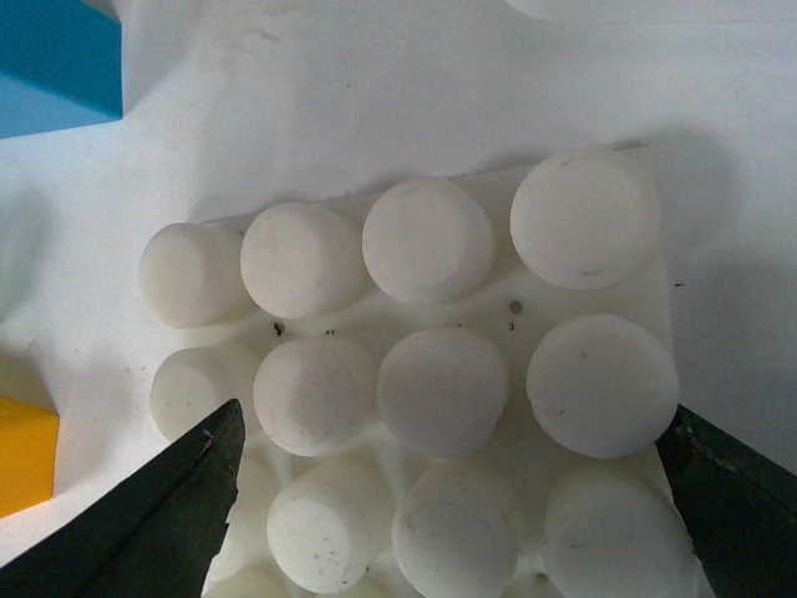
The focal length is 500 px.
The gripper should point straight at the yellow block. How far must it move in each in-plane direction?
134 millimeters left, 51 millimeters down

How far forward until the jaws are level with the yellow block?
47 millimeters

